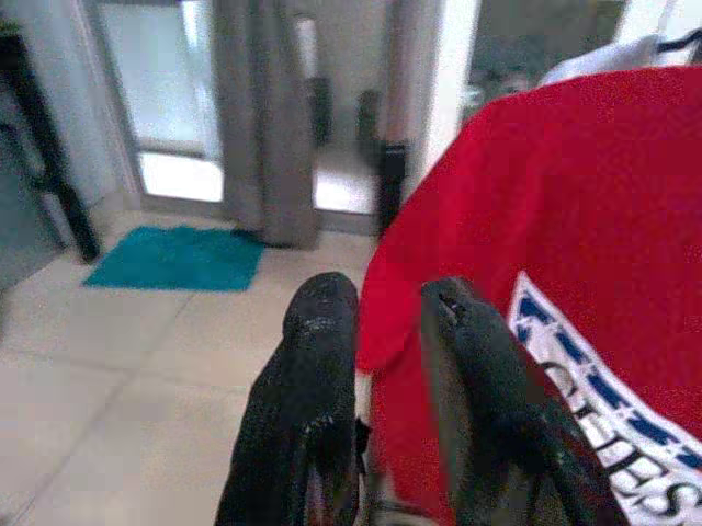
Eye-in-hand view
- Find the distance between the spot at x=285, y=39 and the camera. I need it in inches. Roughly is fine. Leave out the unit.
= 41
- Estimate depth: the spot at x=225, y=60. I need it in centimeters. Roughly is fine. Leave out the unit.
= 108
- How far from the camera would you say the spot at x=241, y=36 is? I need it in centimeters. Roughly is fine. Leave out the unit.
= 103
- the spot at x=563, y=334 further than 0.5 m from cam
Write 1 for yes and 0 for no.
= 0
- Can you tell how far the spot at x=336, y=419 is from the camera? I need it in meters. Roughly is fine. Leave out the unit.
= 0.06
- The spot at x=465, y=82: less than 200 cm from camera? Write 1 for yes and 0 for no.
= 1
